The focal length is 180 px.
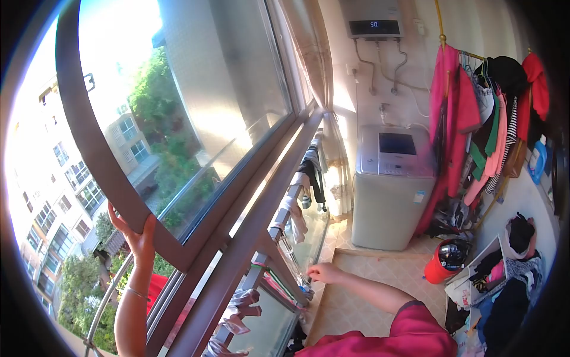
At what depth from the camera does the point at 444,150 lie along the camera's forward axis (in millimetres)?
668

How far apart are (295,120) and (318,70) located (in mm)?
306

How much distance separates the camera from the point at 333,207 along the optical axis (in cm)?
143.9

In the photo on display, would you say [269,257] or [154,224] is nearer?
[154,224]

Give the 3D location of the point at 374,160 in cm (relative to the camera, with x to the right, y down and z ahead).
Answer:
(46.1, -7.0, 89.9)

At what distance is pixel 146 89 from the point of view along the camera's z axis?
304.61 inches

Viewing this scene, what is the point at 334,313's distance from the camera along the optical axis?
1043mm

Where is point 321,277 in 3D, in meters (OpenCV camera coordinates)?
(0.094, 0.294, 0.455)

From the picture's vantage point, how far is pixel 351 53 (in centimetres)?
90.5

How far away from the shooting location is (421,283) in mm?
1003

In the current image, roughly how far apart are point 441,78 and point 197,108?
5.997 ft

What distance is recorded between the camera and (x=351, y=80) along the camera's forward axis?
3.415 feet

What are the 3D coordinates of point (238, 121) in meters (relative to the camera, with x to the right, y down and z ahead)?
(-0.407, -0.431, 1.421)

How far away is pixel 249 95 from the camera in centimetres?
131.2

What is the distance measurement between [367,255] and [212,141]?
1705mm

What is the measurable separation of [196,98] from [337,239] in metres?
1.76

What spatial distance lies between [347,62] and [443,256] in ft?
4.95

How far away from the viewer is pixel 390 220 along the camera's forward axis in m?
1.03

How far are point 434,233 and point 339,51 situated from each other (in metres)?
1.56
